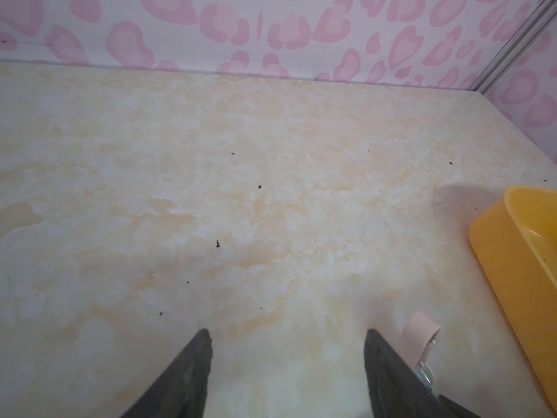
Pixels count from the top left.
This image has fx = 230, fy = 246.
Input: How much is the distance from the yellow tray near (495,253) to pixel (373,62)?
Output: 15.7 in
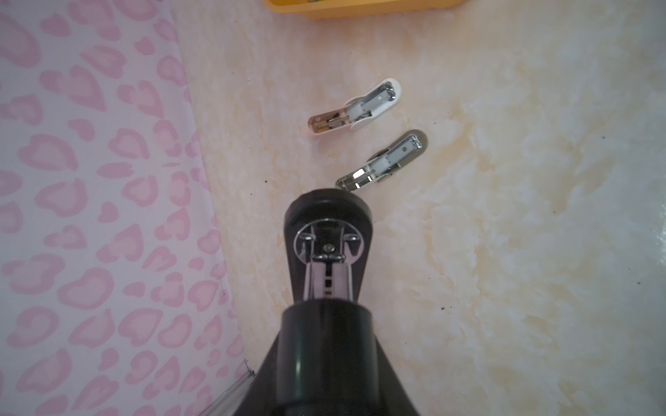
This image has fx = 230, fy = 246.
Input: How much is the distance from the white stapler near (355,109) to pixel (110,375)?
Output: 25.3 in
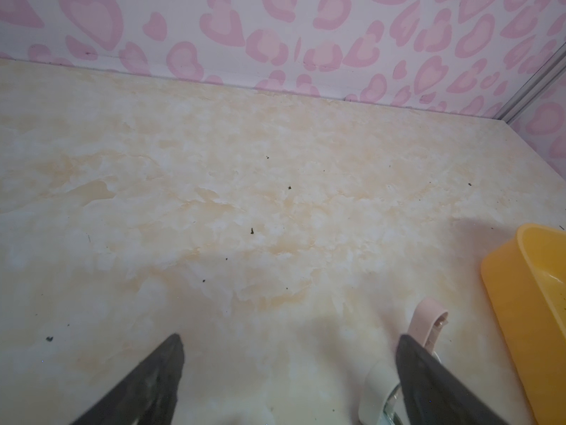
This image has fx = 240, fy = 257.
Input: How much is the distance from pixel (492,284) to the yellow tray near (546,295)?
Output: 2.4 in
